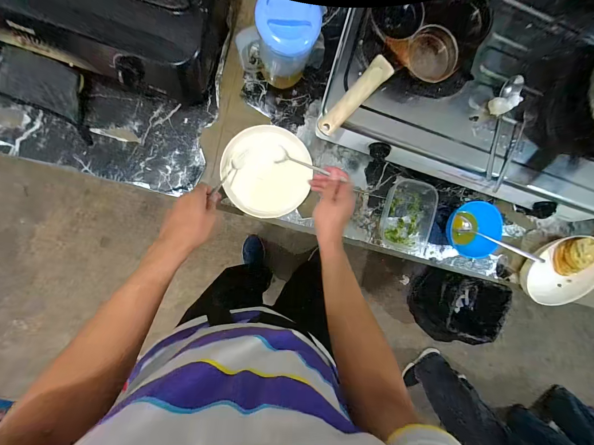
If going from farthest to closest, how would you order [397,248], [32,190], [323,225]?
1. [32,190]
2. [397,248]
3. [323,225]

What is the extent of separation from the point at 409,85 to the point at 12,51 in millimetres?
736

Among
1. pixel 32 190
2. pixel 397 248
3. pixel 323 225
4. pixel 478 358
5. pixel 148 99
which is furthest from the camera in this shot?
pixel 478 358

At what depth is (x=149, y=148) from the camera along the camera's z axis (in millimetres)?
573

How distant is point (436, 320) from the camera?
127.9 cm

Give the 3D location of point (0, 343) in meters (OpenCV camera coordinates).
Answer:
(-1.443, 0.591, 1.311)

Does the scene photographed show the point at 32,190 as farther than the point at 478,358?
No

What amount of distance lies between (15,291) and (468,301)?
86.67 inches

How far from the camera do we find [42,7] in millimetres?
447

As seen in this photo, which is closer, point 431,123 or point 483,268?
point 431,123

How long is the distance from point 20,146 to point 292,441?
2.352 ft

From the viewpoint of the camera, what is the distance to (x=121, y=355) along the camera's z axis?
1.088 feet

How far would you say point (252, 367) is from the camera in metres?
0.300

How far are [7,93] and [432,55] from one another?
80.2cm

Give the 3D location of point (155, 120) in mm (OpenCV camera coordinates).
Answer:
(-299, -215, 567)

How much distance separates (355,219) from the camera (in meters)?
0.643

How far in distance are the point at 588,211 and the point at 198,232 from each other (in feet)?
2.756

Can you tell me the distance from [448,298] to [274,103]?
44.41 inches

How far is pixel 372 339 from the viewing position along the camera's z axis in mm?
388

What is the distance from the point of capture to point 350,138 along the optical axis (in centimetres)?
55.1

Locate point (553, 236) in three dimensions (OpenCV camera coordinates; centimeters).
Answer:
(66.1, 3.5, 69.4)

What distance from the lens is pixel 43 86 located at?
51.9 centimetres

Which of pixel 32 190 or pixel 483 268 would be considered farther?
pixel 32 190
